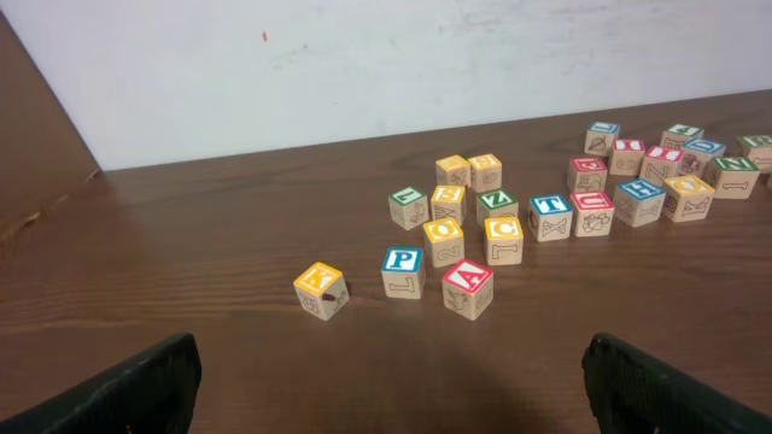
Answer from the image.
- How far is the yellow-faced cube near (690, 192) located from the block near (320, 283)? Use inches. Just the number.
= 13.0
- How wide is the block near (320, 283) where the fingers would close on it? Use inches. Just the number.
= 1.6
